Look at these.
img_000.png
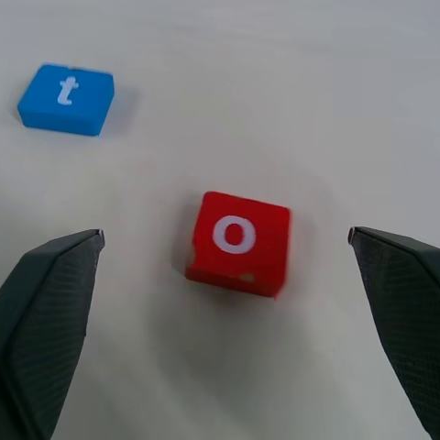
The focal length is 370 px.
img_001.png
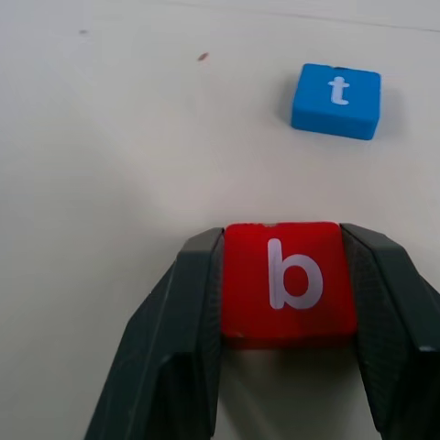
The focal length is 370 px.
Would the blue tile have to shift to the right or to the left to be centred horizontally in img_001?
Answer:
Left
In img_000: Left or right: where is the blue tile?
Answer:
Left
